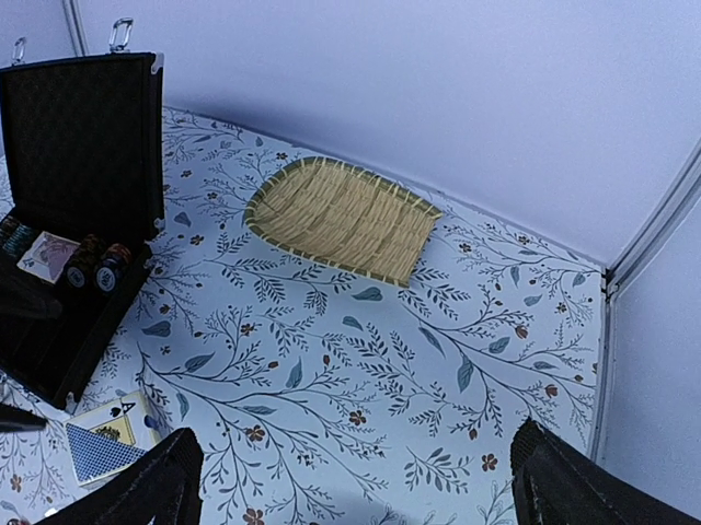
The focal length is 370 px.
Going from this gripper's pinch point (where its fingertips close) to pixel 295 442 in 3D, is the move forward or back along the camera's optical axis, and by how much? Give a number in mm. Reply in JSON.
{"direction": "forward", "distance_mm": 198}

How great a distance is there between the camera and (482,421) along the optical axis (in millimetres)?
311

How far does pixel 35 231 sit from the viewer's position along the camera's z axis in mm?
380

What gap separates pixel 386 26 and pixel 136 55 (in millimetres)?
292

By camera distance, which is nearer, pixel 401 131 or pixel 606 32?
pixel 606 32

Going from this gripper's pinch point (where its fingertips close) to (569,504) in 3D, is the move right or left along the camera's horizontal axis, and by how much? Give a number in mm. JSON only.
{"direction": "right", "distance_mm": 47}

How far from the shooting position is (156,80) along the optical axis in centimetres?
30.7

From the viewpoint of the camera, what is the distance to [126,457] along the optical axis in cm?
24.4

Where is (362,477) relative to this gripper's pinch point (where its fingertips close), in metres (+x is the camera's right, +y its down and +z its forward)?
(0.007, 0.129, 0.182)

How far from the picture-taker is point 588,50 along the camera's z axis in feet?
1.01

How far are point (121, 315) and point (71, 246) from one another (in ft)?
0.42

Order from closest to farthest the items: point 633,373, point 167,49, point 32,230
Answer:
point 633,373, point 32,230, point 167,49

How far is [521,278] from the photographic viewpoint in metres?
0.42

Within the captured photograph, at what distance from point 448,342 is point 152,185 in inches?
13.79

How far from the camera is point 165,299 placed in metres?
0.37

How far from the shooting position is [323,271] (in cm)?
41.0

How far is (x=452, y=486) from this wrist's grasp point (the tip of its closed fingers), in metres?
0.24

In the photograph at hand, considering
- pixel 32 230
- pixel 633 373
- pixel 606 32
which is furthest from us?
pixel 32 230

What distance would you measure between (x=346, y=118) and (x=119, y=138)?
1.038ft

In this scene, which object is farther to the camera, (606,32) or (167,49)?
(167,49)

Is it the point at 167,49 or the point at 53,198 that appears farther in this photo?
the point at 167,49

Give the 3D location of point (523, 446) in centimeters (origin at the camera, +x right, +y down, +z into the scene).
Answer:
(4.7, 5.2, 8.7)

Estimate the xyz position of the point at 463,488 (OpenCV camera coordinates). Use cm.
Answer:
(9.6, 19.7, 27.0)

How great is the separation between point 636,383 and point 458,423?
23.6 cm

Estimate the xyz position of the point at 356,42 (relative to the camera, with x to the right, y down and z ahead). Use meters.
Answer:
(0.006, -0.284, 0.430)

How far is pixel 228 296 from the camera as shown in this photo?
0.38m

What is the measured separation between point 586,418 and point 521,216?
0.29 meters
